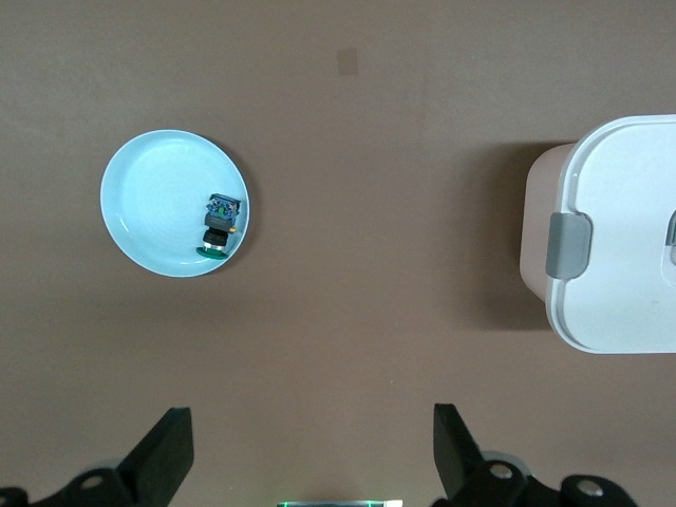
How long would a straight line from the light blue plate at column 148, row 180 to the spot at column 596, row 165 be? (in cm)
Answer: 49.9
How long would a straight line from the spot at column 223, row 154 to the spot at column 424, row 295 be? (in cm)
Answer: 31.8
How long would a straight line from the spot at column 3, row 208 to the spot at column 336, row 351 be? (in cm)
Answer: 47.4
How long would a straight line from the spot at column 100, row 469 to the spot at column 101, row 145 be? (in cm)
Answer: 50.1
